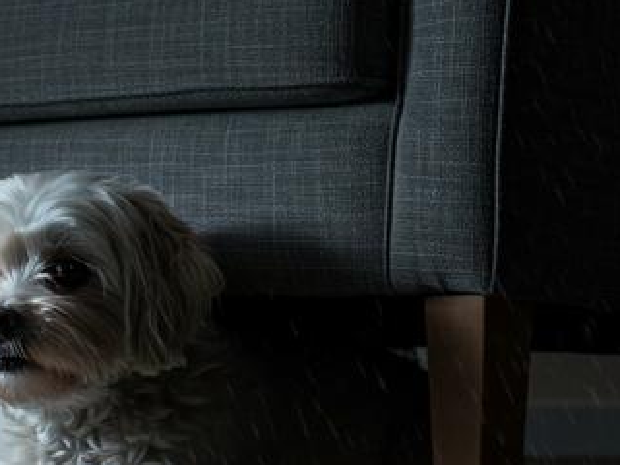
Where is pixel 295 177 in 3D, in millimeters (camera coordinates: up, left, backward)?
(46, 12, -1747)

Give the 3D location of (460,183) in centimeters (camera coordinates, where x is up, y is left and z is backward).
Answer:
(4, -12, -165)

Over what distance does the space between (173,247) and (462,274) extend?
257 mm

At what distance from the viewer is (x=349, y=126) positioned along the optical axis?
1.72m

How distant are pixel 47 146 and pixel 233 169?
22cm

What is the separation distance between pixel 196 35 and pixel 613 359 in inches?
88.7

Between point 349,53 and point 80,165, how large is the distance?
320 millimetres

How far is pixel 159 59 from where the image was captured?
1804 mm

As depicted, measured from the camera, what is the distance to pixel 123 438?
1.79 m

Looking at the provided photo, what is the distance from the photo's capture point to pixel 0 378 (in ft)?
5.78

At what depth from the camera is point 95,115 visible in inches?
74.4

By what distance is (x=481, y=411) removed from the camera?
1674 millimetres

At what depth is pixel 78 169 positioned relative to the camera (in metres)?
1.88

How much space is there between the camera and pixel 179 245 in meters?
1.76

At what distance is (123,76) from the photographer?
183 centimetres

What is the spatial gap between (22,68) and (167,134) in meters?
0.15

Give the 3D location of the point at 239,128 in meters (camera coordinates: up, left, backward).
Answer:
(0.09, 0.06, -1.79)

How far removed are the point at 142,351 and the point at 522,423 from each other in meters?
0.32
